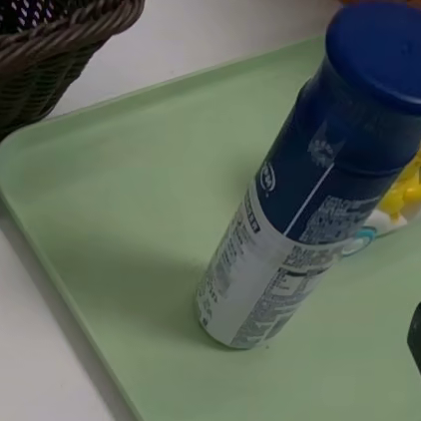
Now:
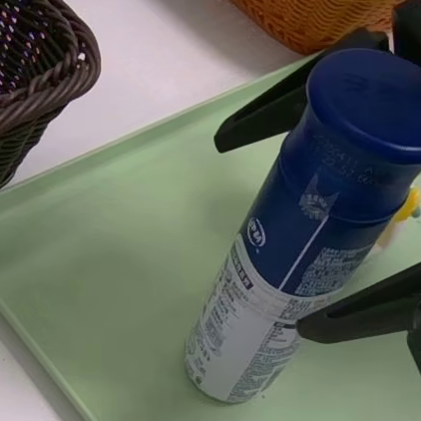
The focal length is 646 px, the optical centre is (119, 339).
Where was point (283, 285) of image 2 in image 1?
[288, 231]
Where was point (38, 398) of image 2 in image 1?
[51, 322]
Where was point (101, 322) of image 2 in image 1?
[120, 258]
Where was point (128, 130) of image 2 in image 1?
[173, 75]
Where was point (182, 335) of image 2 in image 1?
[197, 279]
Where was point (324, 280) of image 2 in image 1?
[328, 230]
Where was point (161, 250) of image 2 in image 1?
[188, 196]
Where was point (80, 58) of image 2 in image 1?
out of view
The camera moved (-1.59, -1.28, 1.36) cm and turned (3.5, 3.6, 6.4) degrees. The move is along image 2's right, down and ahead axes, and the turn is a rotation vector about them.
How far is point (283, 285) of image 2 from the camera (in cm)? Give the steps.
Match in image 1: (288, 231)
Lens distortion: small
Without the rotation = (288, 231) rotated by (-3.5, -3.6, -6.4) degrees = (233, 257)
Shift in x = 233 - 283 = -50 px
Pixels from centre = 233 - 119 = 114 px
Depth = (focal length * move right - pixels from centre * move ahead) / shift = (646 * (-1.59) - 114 * 1.36) / (-50) = (-1027.14 - 155.04) / (-50) = -1182.18 / (-50) = 23.6 cm
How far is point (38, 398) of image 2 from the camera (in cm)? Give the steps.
Match in image 1: (51, 322)
Lens distortion: small
Without the rotation = (51, 322) rotated by (-3.5, -3.6, -6.4) degrees = (10, 371)
Shift in x = 10 - 38 = -28 px
Pixels from centre = 10 - 119 = -109 px
Depth = (focal length * move right - pixels from centre * move ahead) / shift = (646 * (-1.59) - (-109) * 1.36) / (-28) = (-1027.14 - (-148.24)) / (-28) = -878.9 / (-28) = 31.4 cm
